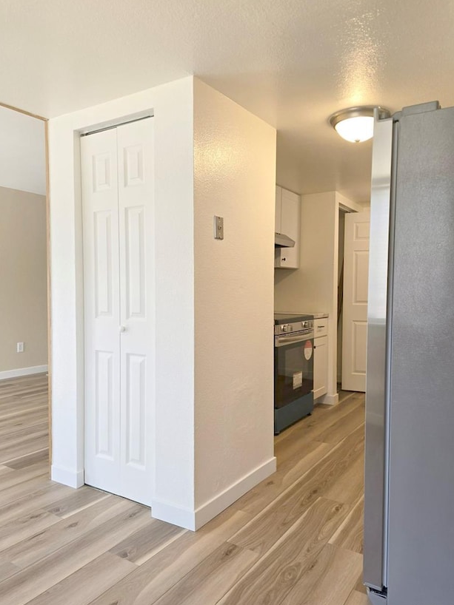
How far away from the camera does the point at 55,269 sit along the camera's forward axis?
8.61 feet

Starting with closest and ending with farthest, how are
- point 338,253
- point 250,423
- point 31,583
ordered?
point 31,583, point 250,423, point 338,253

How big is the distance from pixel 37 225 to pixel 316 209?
376cm

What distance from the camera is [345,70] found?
1970mm

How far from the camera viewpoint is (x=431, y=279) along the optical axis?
57.0 inches

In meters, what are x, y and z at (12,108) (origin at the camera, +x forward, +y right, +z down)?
(2.40, -1.20, -1.09)

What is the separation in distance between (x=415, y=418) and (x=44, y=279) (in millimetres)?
5505

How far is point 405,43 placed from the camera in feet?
5.74

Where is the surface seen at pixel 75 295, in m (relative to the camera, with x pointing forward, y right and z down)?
(2.52, -0.89, -0.04)

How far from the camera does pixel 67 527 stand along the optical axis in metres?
2.11

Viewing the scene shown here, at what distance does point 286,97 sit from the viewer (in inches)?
88.0

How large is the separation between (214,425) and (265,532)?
0.56 metres

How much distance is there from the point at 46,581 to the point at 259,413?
1.37m

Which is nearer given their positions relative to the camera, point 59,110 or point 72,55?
point 72,55

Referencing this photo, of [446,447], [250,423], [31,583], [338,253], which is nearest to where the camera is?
[446,447]

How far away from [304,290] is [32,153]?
3034mm

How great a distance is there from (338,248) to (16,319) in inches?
166

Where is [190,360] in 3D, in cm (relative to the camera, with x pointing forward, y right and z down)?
(207, -17, 28)

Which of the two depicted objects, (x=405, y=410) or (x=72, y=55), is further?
(x=72, y=55)

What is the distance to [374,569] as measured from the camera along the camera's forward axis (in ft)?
5.16

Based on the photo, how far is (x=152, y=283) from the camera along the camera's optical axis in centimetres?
225

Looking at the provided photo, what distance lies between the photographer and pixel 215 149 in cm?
219
